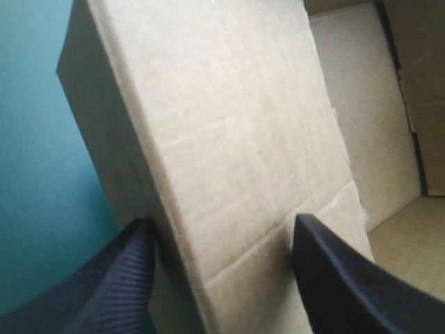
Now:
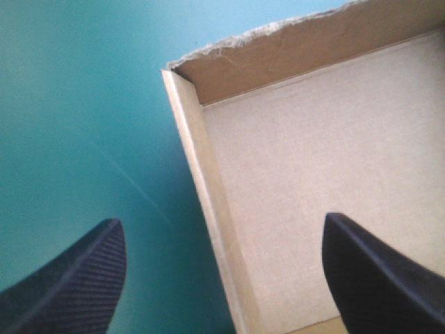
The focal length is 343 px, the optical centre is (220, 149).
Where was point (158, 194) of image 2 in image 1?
[27, 210]
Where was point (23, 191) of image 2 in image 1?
out of view
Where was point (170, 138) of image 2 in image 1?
[39, 163]
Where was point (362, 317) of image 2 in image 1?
on the gripper
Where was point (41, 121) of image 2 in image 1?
out of view
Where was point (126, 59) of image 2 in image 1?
out of view
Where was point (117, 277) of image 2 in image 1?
on the gripper
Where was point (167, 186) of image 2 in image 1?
[36, 203]
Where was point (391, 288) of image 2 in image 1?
on the gripper
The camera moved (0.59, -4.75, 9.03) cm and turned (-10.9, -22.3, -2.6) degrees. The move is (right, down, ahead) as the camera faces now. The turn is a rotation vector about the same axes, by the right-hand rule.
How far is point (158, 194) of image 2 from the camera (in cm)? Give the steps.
Same point in image 1: (27, 210)
Lens distortion: small
With the camera's turn undone = (27, 210) rotated by (10.9, 22.3, 2.6) degrees = (178, 135)
Parallax in y = 135 - 194 = -59 px
Pixels from centre = 135 - 149 = -14 px
Depth = (focal length * move down - pixels from centre * move ahead) / parallax = (343 * (-4.75) - (-14) * 9.03) / (-59) = (-1629.25 - (-126.42)) / (-59) = -1502.83 / (-59) = 25.5 cm
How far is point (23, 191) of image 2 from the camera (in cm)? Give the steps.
Same point in image 1: out of view, so can't triangulate
Depth: about 25.0 cm
